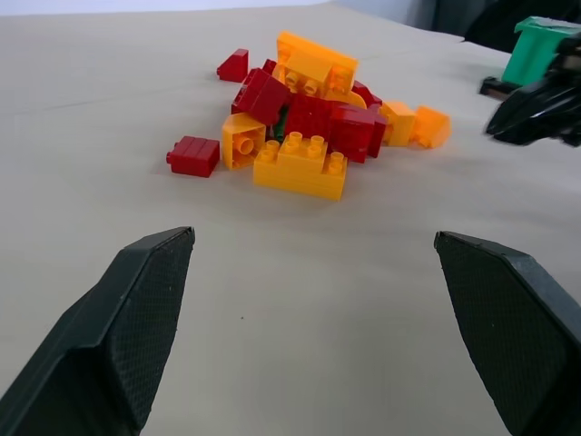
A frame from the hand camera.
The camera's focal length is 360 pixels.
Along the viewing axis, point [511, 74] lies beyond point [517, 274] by 45 cm.
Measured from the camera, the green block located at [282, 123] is 27 cm away.
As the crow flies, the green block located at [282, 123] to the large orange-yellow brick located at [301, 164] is 5 cm.
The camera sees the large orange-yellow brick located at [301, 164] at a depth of 24 cm.
